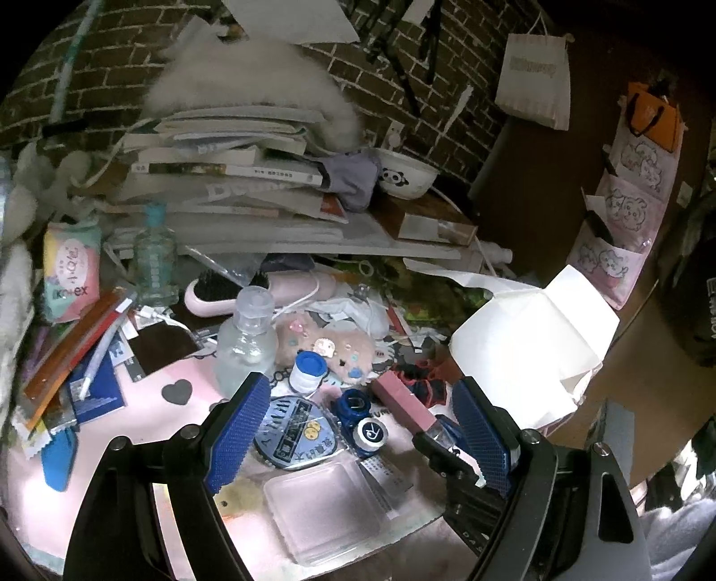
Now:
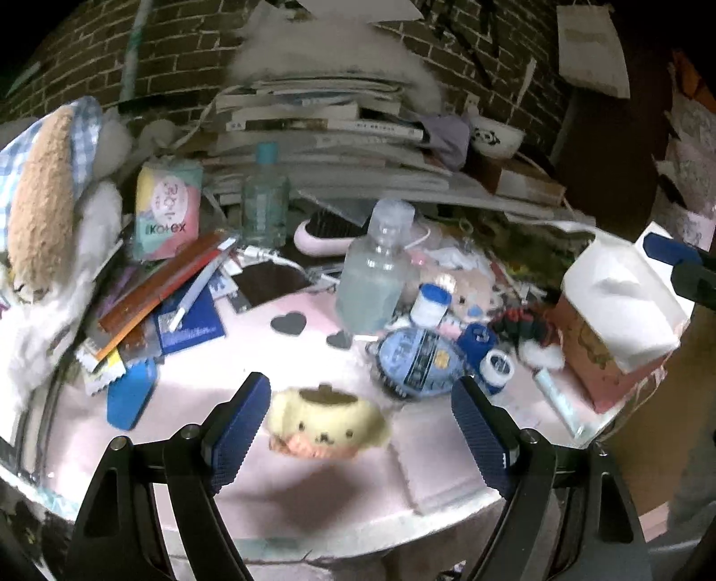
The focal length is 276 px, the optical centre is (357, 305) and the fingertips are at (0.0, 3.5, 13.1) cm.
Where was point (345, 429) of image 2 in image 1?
[220, 499]
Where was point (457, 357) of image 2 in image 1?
[329, 426]
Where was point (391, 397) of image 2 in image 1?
[264, 467]
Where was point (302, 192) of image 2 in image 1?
[192, 248]
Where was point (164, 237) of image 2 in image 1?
[69, 301]
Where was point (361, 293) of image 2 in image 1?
[233, 374]
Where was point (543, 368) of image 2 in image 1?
[423, 430]
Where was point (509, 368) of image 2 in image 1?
[383, 435]
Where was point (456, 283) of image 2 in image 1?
[336, 347]
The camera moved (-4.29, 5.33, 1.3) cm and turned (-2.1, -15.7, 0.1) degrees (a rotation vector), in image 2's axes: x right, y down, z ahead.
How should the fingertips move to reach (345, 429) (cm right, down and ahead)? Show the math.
In image 1: (220, 499)
Lens distortion: too large to triangulate
Depth ≈ 13.7 cm
Right of the camera ≈ -0.6 cm
Down from the camera ≈ 6.6 cm
Offset = (right, down, depth) − fingertips = (-0.6, 6.6, 13.7) − (0.0, 3.5, 13.1) = (-0.6, 3.1, 0.6) cm
If I closed now, would that point be between the fingertips? no
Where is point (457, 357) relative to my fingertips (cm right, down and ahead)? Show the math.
In image 1: (329, 426)
Lens distortion: too large to triangulate
Depth ≈ 20.5 cm
Right of the camera ≈ 7.9 cm
Down from the camera ≈ 4.1 cm
Offset = (right, down, depth) − fingertips = (7.9, 4.1, 20.5) − (0.0, 3.5, 13.1) = (7.9, 0.6, 7.4) cm
If I closed now, would that point be between the fingertips? no
